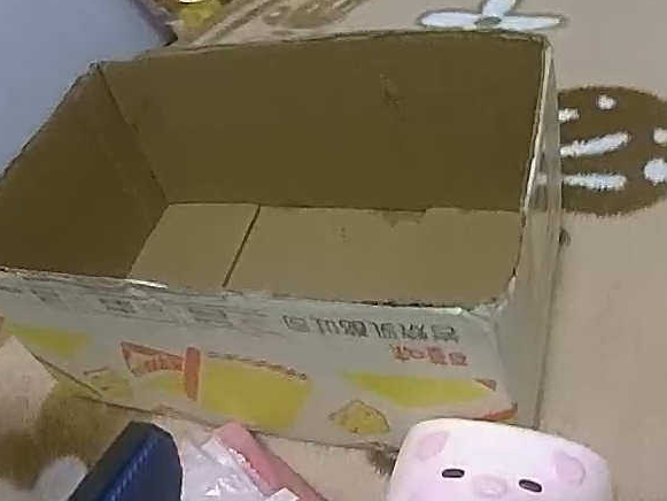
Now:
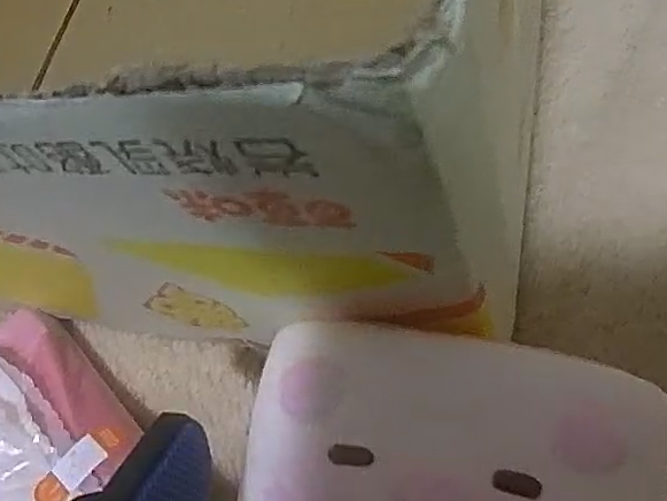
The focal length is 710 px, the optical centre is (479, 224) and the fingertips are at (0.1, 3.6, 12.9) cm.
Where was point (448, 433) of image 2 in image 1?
[500, 463]
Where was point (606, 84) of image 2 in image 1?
[593, 313]
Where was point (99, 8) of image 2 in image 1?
[267, 235]
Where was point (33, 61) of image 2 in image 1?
[223, 263]
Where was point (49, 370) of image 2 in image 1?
[253, 455]
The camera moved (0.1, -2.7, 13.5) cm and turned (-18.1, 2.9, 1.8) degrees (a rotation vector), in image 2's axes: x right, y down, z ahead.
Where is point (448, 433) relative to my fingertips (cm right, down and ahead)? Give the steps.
In image 1: (500, 463)
Lens distortion: small
Corrected for the turn = (500, 463) rotated by (18.1, -2.9, -1.8) degrees = (467, 230)
Disparity in y = 230 - 433 = -203 px
Pixels from centre = 230 - 224 = 6 px
Depth = (focal length * move down - pixels from centre * move ahead) / disparity = (710 * (-2.7) - 6 * 13.5) / (-203) = (-1917 - 81) / (-203) = -1998 / (-203) = 9.8 cm
Right of the camera = (x - centre x) * depth / focal length = (448 - 479) * 9.8 / 710 = -0.4 cm
Down from the camera = (y - centre y) * depth / focal length = (433 - 224) * 9.8 / 710 = 2.9 cm
From the fingertips = (right, down, depth) - fingertips = (-0.4, 2.9, 9.8) - (0.1, 3.6, 12.9) = (-0.5, -0.7, -3.1) cm
Between the fingers? maybe
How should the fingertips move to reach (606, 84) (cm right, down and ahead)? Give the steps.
In image 1: (593, 313)
Lens distortion: small
Corrected for the turn = (593, 313) rotated by (18.1, -2.9, -1.8) degrees = (556, 84)
Disparity in x = 556 - 606 = -50 px
Pixels from centre = 556 - 479 = 77 px
Depth = (focal length * move right - pixels from centre * move ahead) / disparity = (710 * 0.1 - 77 * 13.5) / (-50) = (71 - 1039.5) / (-50) = -968.5 / (-50) = 19.4 cm
Right of the camera = (x - centre x) * depth / focal length = (606 - 479) * 19.4 / 710 = 3.5 cm
Down from the camera = (y - centre y) * depth / focal length = (84 - 224) * 19.4 / 710 = -3.8 cm
From the fingertips = (right, down, depth) - fingertips = (3.5, -3.8, 19.4) - (0.1, 3.6, 12.9) = (3.4, -7.4, 6.5) cm
Between the fingers? no
